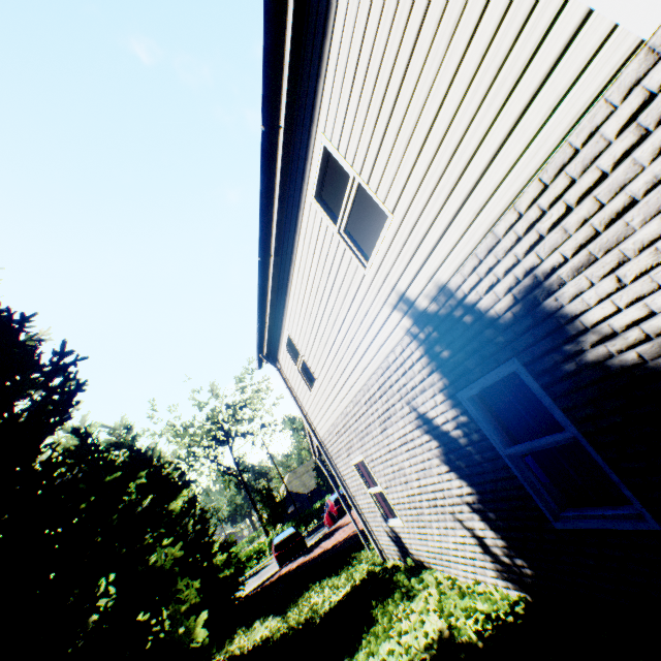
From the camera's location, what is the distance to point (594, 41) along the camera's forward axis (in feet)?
6.03

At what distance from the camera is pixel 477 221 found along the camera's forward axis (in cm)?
284

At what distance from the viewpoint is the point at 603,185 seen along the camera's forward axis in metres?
2.04

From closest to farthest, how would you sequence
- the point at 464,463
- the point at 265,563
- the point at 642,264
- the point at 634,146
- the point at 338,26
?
1. the point at 634,146
2. the point at 642,264
3. the point at 338,26
4. the point at 464,463
5. the point at 265,563

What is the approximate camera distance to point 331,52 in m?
3.56

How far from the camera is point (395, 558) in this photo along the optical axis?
800 centimetres

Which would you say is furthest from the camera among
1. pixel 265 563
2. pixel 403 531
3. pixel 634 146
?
pixel 265 563

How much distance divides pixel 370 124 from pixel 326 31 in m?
1.10

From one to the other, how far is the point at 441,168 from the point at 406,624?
661 cm

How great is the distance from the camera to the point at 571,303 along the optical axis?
2.45m

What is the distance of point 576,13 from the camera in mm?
1856

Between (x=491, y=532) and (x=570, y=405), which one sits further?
(x=491, y=532)

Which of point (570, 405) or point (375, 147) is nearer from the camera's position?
point (570, 405)

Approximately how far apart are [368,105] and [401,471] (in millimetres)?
5535

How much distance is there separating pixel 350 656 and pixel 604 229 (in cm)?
784

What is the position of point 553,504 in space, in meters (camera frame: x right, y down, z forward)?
(2.27, 1.78, 3.37)

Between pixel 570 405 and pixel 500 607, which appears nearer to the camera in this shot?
pixel 570 405

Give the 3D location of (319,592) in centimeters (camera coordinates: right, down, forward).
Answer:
(-33, 803, 1014)

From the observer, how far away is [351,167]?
396cm

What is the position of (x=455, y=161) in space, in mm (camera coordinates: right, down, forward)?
(1065, -1433, 2805)

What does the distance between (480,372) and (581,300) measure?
50.5 inches

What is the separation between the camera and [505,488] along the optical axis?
3789mm

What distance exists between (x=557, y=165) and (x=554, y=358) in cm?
147
